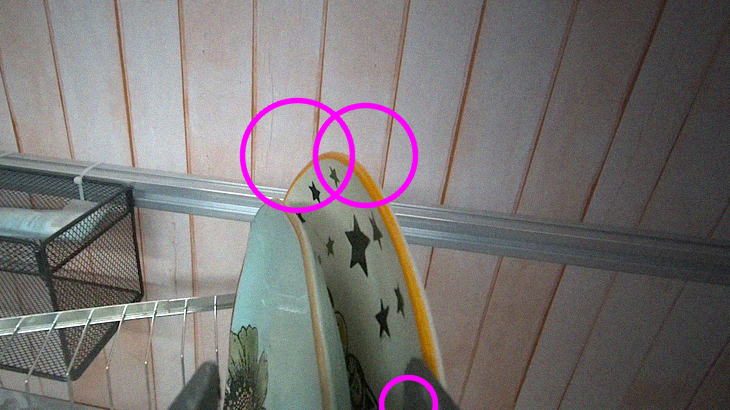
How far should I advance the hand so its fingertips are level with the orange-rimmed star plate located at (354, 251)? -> 6.7 cm
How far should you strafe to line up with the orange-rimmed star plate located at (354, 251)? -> 1.7 cm to the right
